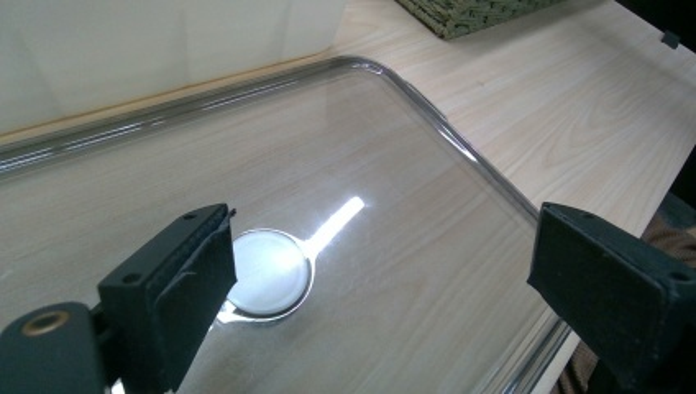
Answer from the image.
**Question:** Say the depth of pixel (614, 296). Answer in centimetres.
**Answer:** 6.8 cm

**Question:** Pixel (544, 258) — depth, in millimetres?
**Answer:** 89 mm

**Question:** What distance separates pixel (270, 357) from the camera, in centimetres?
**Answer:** 13.3 cm

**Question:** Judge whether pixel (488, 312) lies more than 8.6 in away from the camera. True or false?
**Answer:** false

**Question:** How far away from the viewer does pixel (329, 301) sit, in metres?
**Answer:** 0.151 m

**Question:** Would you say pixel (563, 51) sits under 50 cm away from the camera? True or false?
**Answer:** true

